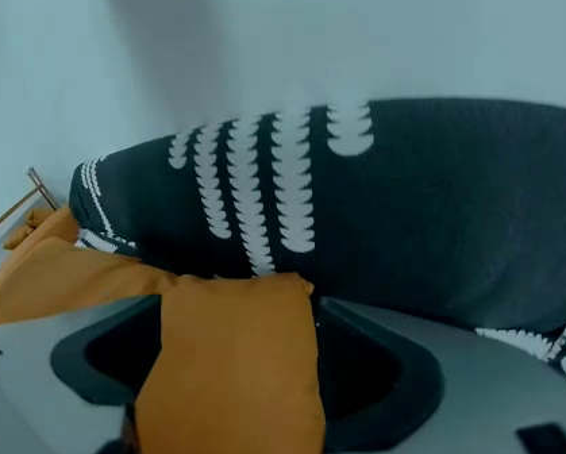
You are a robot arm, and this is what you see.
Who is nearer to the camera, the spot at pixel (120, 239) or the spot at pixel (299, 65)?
The spot at pixel (299, 65).
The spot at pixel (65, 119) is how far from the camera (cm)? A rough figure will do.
41 cm.
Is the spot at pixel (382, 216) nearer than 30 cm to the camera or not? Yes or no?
Yes.
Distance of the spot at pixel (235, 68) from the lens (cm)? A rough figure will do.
21 cm.
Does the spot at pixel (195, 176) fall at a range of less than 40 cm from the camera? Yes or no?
Yes.
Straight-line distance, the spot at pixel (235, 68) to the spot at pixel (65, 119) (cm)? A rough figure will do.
74 cm.
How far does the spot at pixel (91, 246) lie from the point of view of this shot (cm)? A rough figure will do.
61 cm.
